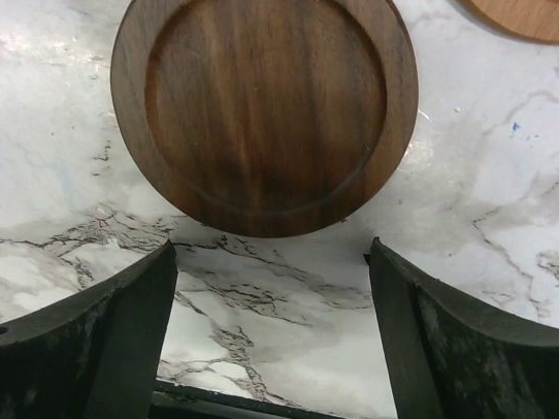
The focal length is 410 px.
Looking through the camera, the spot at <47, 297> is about 16.7 cm away.
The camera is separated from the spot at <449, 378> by 7.6 cm.
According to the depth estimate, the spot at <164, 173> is 13.0 cm from the camera.
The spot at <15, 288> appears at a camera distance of 16.5 cm.
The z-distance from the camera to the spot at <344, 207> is 13.5 cm.
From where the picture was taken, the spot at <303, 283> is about 15.9 cm away.
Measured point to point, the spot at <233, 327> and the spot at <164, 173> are 7.7 cm apart.
